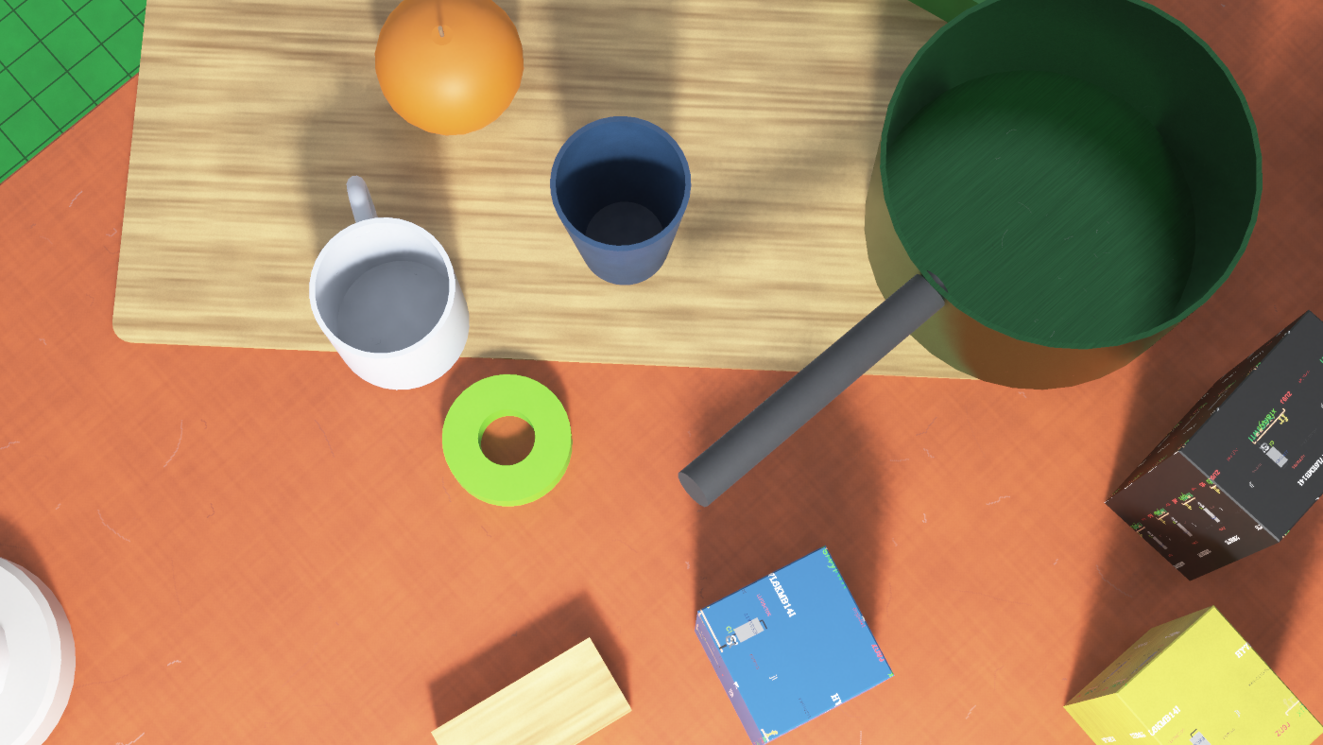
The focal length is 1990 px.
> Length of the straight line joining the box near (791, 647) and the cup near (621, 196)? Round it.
Roughly 30cm in a straight line.
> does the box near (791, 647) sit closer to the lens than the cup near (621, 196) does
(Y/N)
Y
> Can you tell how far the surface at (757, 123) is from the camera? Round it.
Estimated at 117cm.
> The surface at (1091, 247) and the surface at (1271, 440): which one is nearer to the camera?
It's the surface at (1271, 440).
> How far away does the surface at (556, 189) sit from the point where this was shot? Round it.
Somewhere near 104cm.
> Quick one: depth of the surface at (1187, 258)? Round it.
Roughly 114cm from the viewpoint.
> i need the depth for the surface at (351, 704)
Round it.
Somewhere near 110cm.
